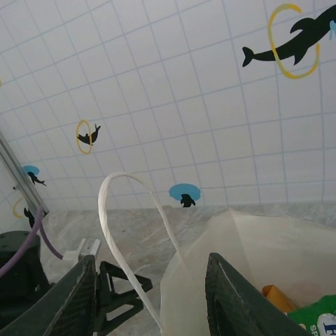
### In which lateral direction, left or right, does the green packet at pixel column 333, row 314 sit relative to the gripper?
A) right
B) left
A)

### Based on the hand-eye camera, up or down to aim at the green packet at pixel column 333, row 314?
A) up
B) down
B)

### Along the approach direction, how far is the green packet at pixel column 333, row 314 past the fingertips?
A) 25 mm
B) 100 mm
C) 50 mm
C)

